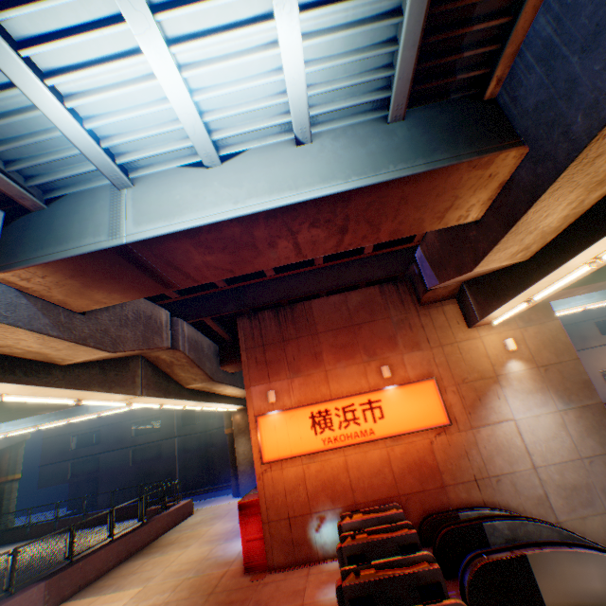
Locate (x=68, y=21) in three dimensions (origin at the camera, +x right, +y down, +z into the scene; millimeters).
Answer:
(-2929, -3521, 3787)

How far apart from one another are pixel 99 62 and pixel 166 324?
27.9ft

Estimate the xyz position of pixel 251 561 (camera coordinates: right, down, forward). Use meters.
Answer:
(-1.71, 8.59, 10.05)

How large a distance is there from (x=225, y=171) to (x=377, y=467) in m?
10.2

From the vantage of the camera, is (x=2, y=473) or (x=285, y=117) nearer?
(x=285, y=117)

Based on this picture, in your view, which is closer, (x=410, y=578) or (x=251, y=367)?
(x=410, y=578)

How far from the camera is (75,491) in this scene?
38656 mm

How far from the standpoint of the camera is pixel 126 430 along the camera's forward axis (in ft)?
119

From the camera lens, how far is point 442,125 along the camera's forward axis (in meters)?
5.51

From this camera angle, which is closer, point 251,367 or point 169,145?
point 169,145

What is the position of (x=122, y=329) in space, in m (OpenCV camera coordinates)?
(-5.19, 0.78, 8.71)

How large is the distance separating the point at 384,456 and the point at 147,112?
11452 mm

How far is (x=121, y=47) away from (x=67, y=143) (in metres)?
2.02

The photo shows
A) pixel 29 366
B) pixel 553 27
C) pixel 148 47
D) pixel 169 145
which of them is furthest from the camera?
pixel 29 366

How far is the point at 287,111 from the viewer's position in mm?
5430

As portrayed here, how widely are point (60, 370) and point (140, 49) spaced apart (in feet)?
25.6

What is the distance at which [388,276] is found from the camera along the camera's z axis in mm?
12977

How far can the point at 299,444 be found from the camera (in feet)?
35.4

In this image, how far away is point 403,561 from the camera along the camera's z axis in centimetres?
617

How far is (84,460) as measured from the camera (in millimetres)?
35781

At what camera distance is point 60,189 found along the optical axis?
5.97 m

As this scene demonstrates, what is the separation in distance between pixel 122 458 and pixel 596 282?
45.0m

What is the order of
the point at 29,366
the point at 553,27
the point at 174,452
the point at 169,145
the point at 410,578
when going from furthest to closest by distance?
the point at 174,452
the point at 29,366
the point at 410,578
the point at 169,145
the point at 553,27
